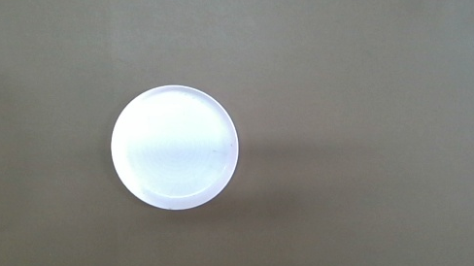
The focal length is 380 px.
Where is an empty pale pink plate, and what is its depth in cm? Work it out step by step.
Pixel: (176, 146)
Edge pixels: (111, 148), (238, 148)
Span in the image = 238 - 111 = 127 px
True span ≈ 18.6 cm
Distance = focal length · true span / span in the image = 380 · 18.6 / 127 = 55.7 cm
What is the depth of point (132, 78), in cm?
54.4
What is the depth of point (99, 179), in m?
0.57
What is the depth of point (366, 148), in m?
0.57
